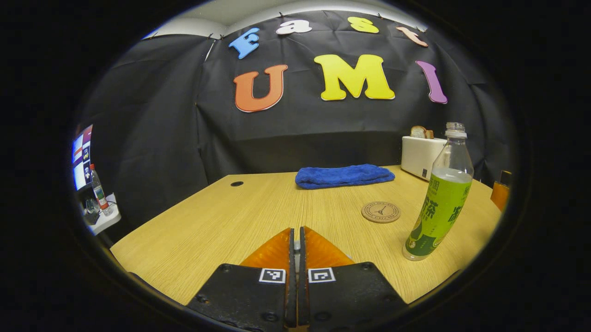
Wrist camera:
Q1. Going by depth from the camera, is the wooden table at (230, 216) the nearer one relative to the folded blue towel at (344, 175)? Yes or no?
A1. Yes

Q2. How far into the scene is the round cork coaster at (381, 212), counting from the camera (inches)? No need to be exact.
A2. 10 in

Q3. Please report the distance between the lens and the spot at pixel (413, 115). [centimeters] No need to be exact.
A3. 45 cm

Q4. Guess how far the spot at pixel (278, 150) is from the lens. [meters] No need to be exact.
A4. 0.64 m

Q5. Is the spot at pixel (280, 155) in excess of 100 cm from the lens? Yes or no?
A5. No

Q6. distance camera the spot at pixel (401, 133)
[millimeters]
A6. 492 mm

